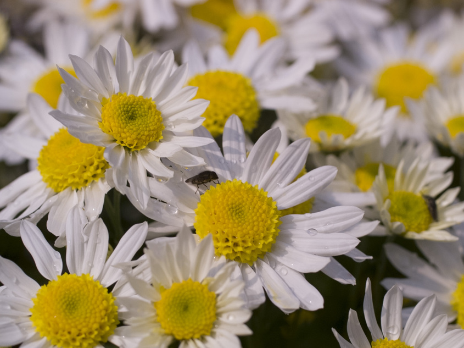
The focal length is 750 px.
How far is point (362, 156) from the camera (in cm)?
19.9
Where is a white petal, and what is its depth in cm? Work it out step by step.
Location: (40, 251)
Edge pixels: (22, 220), (56, 278)
Span in pixels = √((56 − 22)² + (278 − 220)²) = 67 px
Actual span ≈ 1.4 cm
Depth = focal length × actual span ÷ span in pixels = 750 × 1.4 ÷ 67 = 15.7 cm
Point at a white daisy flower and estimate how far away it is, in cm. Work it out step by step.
Location: (261, 215)
Edge pixels: (184, 170), (354, 280)
Span in pixels = √((354 − 184)² + (280 − 170)²) = 202 px
Actual span ≈ 4.3 cm
Depth = focal length × actual span ÷ span in pixels = 750 × 4.3 ÷ 202 = 16.0 cm
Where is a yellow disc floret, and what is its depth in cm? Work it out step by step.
Location: (74, 313)
Edge pixels: (33, 306), (118, 321)
Span in pixels = √((118 − 33)² + (321 − 306)²) = 86 px
Actual span ≈ 1.7 cm
Depth = focal length × actual span ÷ span in pixels = 750 × 1.7 ÷ 86 = 14.8 cm
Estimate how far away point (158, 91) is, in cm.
16.4
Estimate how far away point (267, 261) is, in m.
0.160
